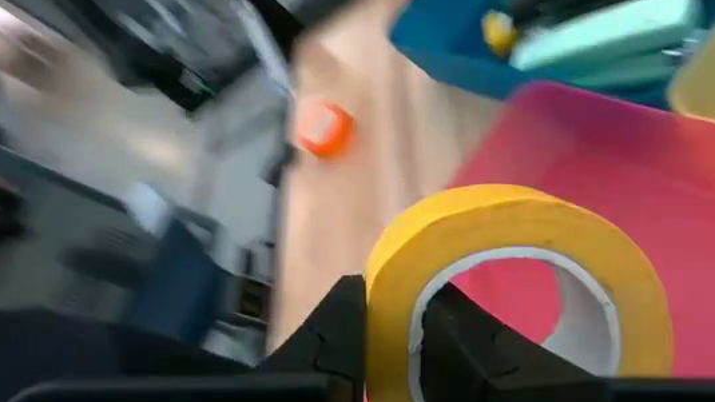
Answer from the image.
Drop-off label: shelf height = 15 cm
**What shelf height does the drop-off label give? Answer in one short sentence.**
The label gives a shelf height of 15 cm.

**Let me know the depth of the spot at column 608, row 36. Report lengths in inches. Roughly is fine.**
11 inches.

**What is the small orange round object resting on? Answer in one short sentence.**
The small orange round object is on the light wooden tabletop.

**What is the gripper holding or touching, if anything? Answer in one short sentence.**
The gripper is holding a roll of yellow tape.

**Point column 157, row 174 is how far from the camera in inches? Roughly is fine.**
113 inches.

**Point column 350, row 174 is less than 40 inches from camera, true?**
Yes.

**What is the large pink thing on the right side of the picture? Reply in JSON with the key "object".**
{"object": "pink tray"}

